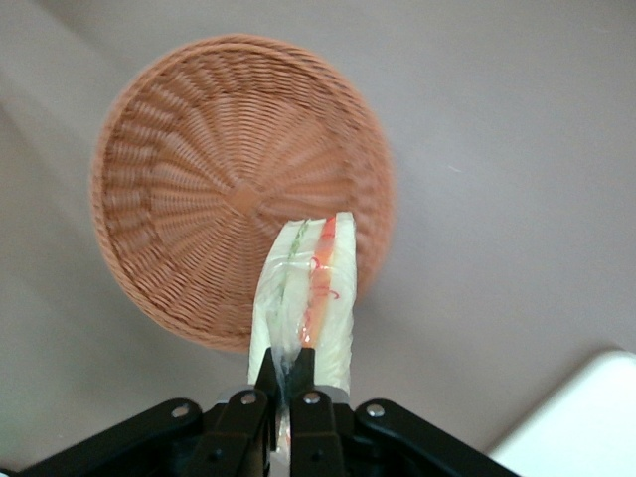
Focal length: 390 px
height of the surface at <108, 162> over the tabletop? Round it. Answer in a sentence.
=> Its height is 2 inches.
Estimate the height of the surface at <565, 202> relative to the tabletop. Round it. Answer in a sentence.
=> Its height is 0 inches.
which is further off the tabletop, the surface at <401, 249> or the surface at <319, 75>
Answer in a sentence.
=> It's the surface at <319, 75>.
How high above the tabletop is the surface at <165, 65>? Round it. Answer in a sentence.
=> It's 2 inches up.
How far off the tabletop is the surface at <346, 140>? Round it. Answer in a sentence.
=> It's 1 inch up.
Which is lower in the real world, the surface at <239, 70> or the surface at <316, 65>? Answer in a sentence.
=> It's the surface at <239, 70>.
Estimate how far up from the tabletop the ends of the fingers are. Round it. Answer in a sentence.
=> I'd estimate 10 inches.
